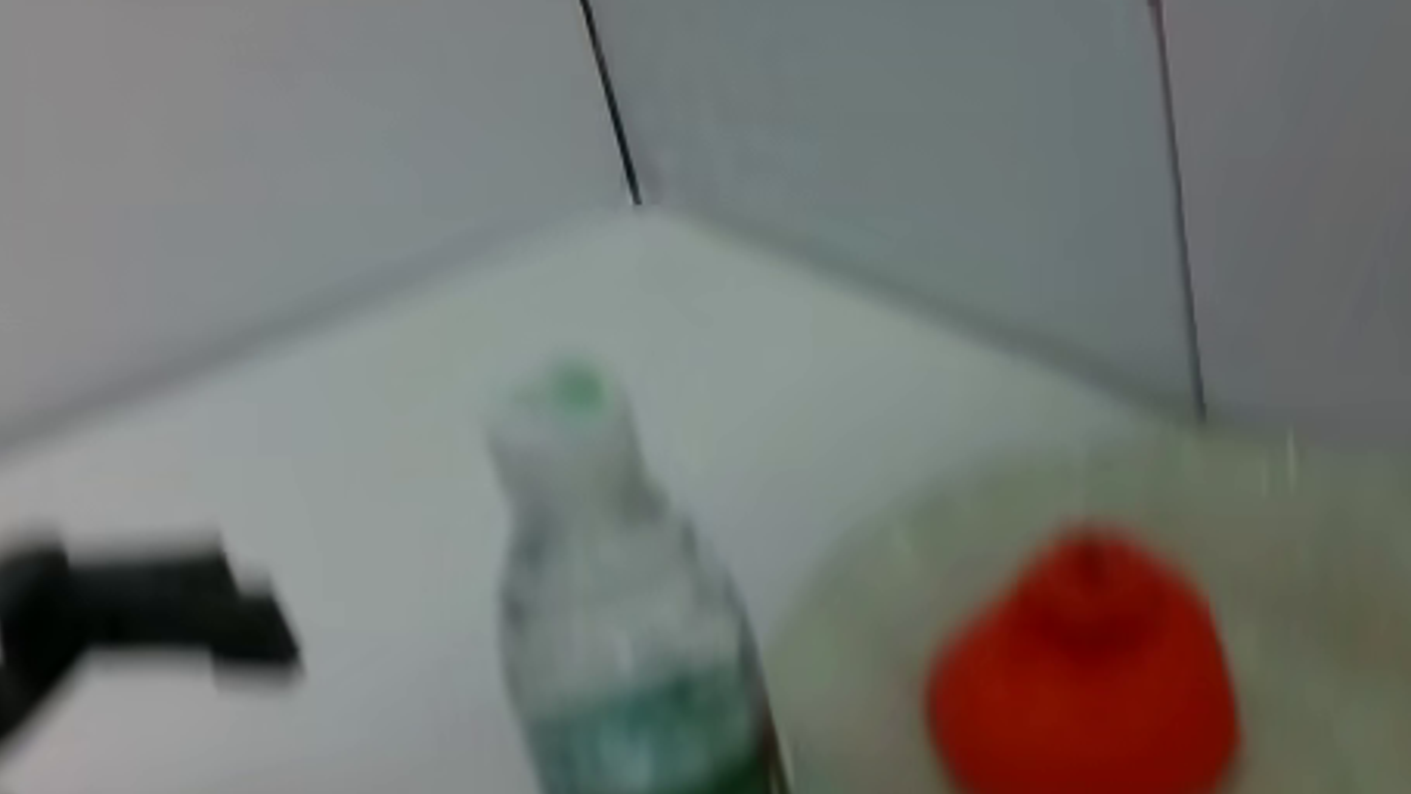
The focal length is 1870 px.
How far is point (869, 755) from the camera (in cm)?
51.0
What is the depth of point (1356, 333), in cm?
61.1
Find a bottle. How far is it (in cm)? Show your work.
Position in the image: (649, 708)
Opposite edges: (510, 688), (748, 628)
Span in pixels = √((748 − 510)² + (688 − 628)²) = 245 px
Real span ≈ 5.6 cm
Depth = focal length × real span / span in pixels = 1870 × 5.6 / 245 = 42.7 cm
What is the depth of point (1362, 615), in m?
0.54
